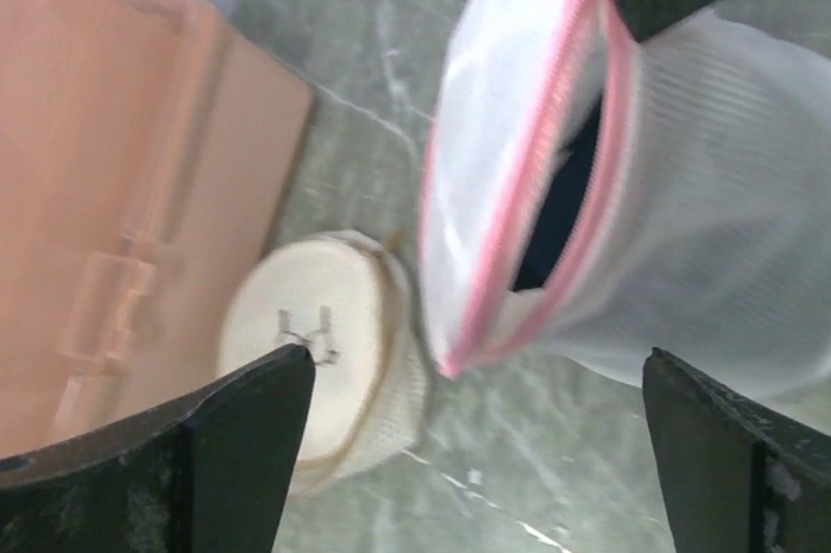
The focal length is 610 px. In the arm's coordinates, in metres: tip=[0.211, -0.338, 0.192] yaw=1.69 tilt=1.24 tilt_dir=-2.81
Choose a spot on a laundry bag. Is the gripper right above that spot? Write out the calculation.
Laundry bag: pixel (321, 299)
Spot straight below the gripper: (477, 359)
Gap right in the picture: about -0.225 m
Gap up in the picture: about 0.082 m
Picture right, in the arm's axes = (cos(yaw), sin(yaw)) = (cos(1.69), sin(1.69)) = (-0.119, 0.993)
Picture up, in the arm's axes = (-sin(yaw), cos(yaw)) = (-0.993, -0.119)
Move = gap right * picture right + gap up * picture up = -0.225 * (-0.119, 0.993) + 0.082 * (-0.993, -0.119) = (-0.055, -0.233) m
New position = tip + move = (0.211, -0.338) + (-0.055, -0.233) = (0.156, -0.571) m
Distance to move = sqrt((-0.055)^2 + (-0.233)^2) = 0.239 m
Lined up (within 0.02 m)? 0.239 >= 0.02, so no
